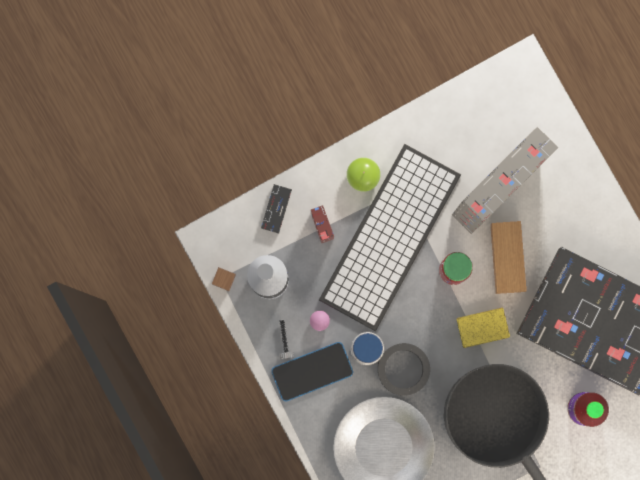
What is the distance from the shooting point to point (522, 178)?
3579mm

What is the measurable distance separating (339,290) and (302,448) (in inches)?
12.68

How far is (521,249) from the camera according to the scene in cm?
383.5

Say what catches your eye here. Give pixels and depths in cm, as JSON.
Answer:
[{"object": "pot", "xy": [497, 417], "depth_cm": 384.1}, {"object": "jar", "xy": [367, 348], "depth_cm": 371.7}]

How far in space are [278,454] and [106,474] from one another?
406 mm

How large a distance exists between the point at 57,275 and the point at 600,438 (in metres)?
1.420

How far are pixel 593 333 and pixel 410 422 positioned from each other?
0.401 metres

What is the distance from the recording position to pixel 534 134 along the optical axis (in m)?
3.585

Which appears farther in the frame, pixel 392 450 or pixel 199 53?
pixel 199 53

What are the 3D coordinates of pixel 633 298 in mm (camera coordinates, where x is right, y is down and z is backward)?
(617, 115, -3809)

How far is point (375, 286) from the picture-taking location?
3.847 metres

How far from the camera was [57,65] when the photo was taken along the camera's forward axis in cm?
461.1

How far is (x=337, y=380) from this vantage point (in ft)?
12.606

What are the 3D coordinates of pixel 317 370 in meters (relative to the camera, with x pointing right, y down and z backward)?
(-0.005, 0.259, -3.844)

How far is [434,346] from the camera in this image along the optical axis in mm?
3855

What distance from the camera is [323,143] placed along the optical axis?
4597 mm

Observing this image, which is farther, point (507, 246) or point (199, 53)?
point (199, 53)
